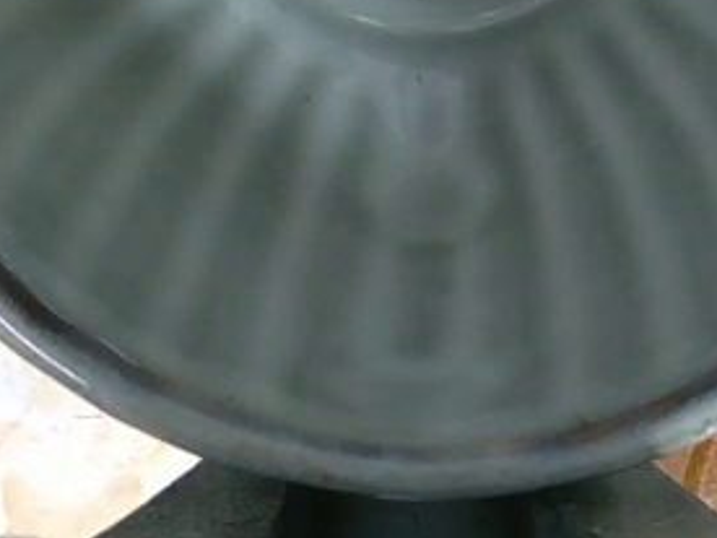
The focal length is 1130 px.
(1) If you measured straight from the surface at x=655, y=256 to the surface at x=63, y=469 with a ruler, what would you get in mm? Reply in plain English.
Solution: My estimate is 137 mm.
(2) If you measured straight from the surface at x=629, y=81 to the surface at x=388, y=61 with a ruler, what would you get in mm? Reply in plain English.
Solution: My estimate is 26 mm.
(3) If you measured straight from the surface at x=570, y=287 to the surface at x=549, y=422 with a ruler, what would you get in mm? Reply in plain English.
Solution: My estimate is 13 mm.
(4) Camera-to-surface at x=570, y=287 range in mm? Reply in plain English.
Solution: Its depth is about 95 mm.
